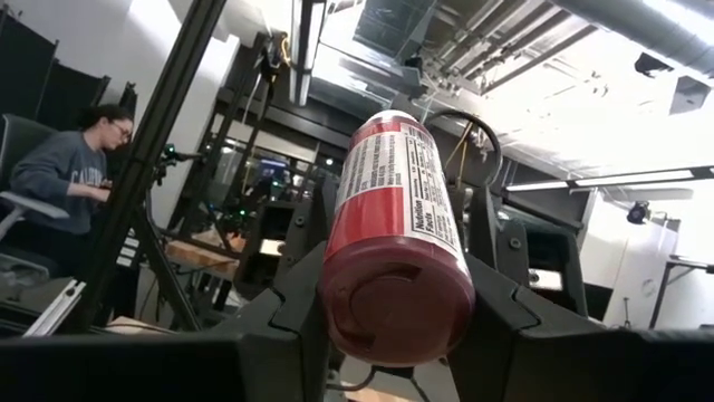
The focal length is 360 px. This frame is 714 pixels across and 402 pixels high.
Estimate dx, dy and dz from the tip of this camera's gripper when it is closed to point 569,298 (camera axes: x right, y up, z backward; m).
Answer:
(0.096, -0.031, -0.069)

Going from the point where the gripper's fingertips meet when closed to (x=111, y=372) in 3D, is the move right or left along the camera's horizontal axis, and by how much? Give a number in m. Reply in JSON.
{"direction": "left", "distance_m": 0.034}

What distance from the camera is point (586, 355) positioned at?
0.044m

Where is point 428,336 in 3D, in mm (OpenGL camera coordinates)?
(16, -30, -79)

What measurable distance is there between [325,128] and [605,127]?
2.954 metres

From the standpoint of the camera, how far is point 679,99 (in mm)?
2592

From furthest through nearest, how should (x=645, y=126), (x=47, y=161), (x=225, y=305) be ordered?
(x=645, y=126) → (x=225, y=305) → (x=47, y=161)

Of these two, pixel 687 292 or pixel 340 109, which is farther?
pixel 340 109

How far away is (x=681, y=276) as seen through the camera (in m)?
3.377

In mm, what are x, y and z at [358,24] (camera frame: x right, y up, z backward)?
(34, 1570, -3274)

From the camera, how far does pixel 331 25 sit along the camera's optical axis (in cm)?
341.6

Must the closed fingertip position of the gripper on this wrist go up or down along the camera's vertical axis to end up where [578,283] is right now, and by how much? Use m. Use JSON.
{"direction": "down", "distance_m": 0.025}

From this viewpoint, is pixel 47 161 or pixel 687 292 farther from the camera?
pixel 687 292

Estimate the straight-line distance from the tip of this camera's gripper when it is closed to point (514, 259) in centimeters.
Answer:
9.7

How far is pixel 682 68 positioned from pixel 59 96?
15.351 ft

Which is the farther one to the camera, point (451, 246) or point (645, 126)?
point (645, 126)

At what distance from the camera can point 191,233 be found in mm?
1778

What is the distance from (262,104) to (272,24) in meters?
0.808

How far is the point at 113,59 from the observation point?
340.8 centimetres

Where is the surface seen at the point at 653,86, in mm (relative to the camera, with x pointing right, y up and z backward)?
(2373, 884, -2857)

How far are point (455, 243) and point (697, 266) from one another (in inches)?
179.31

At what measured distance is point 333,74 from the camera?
4060mm

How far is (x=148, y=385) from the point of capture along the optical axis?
0.035 meters

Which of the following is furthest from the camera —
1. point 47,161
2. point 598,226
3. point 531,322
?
point 598,226

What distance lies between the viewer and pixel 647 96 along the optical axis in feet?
9.695

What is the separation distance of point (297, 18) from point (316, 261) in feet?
10.562

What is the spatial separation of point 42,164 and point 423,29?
2760 millimetres
